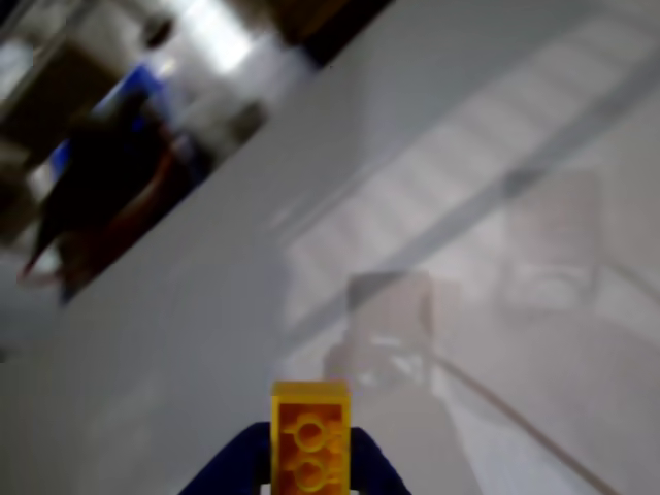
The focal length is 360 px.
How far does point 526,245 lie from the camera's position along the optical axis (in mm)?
209

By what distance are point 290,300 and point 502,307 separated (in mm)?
149

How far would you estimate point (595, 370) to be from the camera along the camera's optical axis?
0.180m

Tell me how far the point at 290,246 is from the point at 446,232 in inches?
4.86

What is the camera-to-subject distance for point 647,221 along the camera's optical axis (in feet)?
0.605

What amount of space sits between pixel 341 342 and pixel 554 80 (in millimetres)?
216

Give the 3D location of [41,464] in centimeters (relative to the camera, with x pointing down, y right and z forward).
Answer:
(23.4, -31.6, 38.6)

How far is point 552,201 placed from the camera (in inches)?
8.18

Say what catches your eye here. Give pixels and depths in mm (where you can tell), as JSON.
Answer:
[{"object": "yellow brick", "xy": [311, 437]}, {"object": "pale table", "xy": [496, 259], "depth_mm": 215}]

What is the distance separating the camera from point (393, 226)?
252mm

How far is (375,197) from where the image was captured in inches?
10.42

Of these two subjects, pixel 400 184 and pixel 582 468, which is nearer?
pixel 582 468

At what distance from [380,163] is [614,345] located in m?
0.180

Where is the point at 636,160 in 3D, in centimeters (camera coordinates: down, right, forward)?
(-5.0, 16.7, 19.2)

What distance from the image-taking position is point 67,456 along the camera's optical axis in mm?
366

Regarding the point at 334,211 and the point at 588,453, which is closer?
the point at 588,453

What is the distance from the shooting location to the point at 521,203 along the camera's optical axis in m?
0.216

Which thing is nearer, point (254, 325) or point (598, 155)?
point (598, 155)
